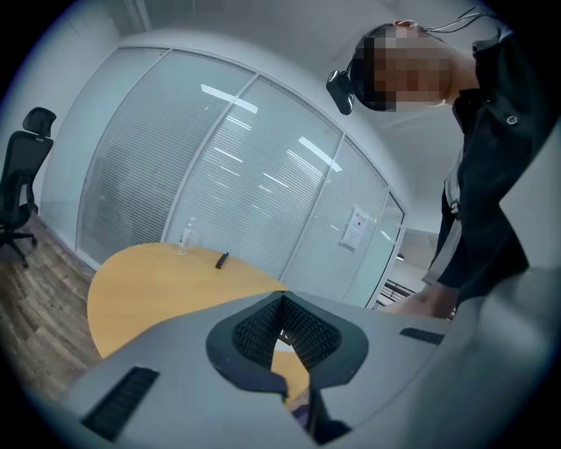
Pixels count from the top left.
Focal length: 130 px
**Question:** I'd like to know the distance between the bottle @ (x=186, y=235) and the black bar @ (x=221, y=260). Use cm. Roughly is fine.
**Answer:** around 28 cm

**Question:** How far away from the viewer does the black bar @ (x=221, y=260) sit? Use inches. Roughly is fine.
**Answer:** around 32 in

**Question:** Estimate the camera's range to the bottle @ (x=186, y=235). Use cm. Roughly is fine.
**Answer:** around 66 cm

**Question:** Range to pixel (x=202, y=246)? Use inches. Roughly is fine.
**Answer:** around 38 in

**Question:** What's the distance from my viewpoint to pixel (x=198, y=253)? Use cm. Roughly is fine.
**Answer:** around 81 cm

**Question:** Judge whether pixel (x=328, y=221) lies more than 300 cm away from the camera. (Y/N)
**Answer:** N

